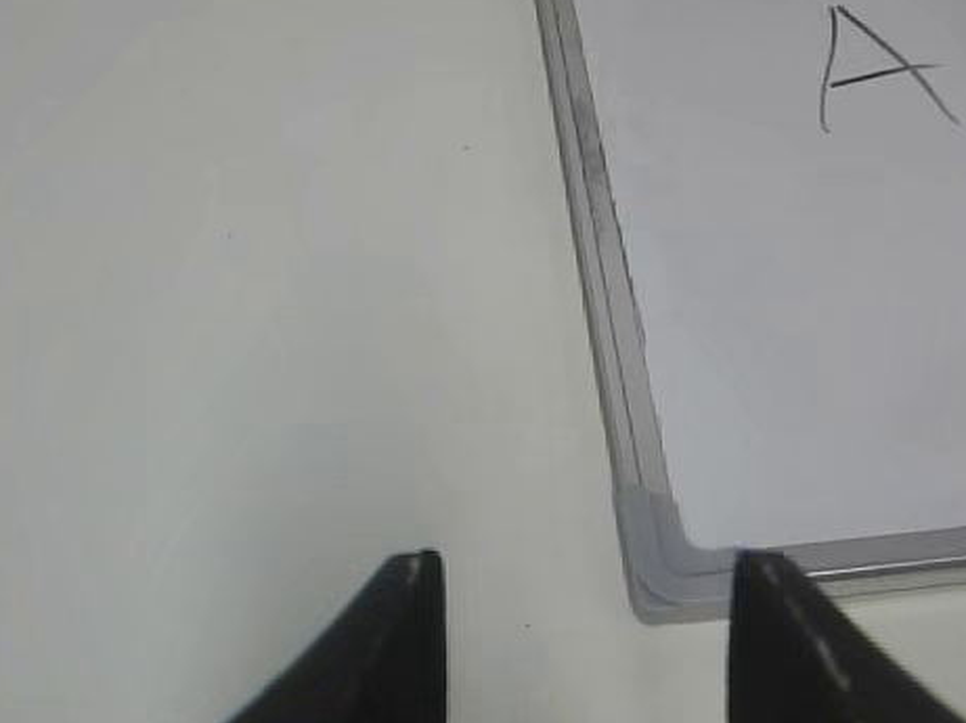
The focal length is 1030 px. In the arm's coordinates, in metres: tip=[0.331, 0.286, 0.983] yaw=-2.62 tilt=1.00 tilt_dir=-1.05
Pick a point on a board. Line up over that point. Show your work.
Board: at (801, 307)
Where the gripper would land: below the picture
Gap right in the picture ≈ 0.100 m
Gap up in the picture ≈ 0.226 m
Picture right, in the arm's axes = (cos(yaw), sin(yaw)) = (cos(-2.62), sin(-2.62)) = (-0.867, -0.498)
Picture up, in the arm's axes = (-sin(yaw), cos(yaw)) = (0.498, -0.867)
Move = gap right × picture right + gap up × picture up = 0.100 × (-0.867, -0.498) + 0.226 × (0.498, -0.867) = (0.026, -0.246) m
New position = tip + move = (0.331, 0.286) + (0.026, -0.246) = (0.357, 0.040) m
Distance to move = √(0.026² + (-0.246)²) = 0.247 m
Lined up before the move (within 0.02 m)? 0.247 ≥ 0.02, so no
